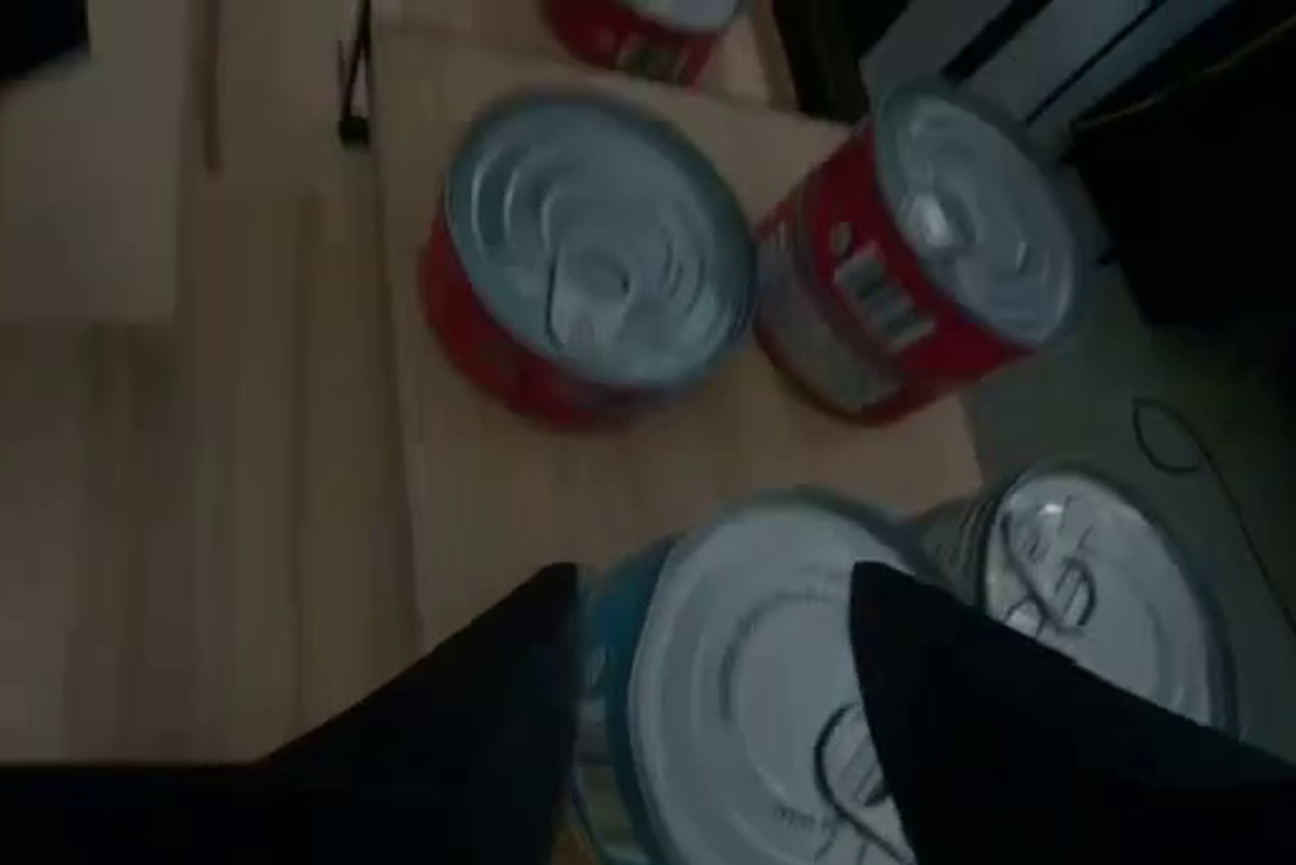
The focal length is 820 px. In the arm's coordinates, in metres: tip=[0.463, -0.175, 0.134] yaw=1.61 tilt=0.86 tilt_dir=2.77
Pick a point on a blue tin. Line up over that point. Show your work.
Blue tin: at (782, 709)
Spot straight below the gripper: (466, 709)
Error right in the image ~ 0.038 m
Error up in the image ~ -0.008 m
Image right, in the arm's axes = (cos(yaw), sin(yaw)) = (cos(1.61), sin(1.61)) = (-0.039, 0.999)
Image up, in the arm's axes = (-sin(yaw), cos(yaw)) = (-0.999, -0.039)
Move = error right * image right + error up * image up = 0.038 * (-0.039, 0.999) + (-0.008) * (-0.999, -0.039) = (0.007, 0.038) m
Target = tip + move = (0.463, -0.175) + (0.007, 0.038) = (0.470, -0.137) m
Distance to move = sqrt(0.007**2 + 0.038**2) = 0.039 m
Lined up to begin with (within 0.02 m)? 0.039 >= 0.02, so no
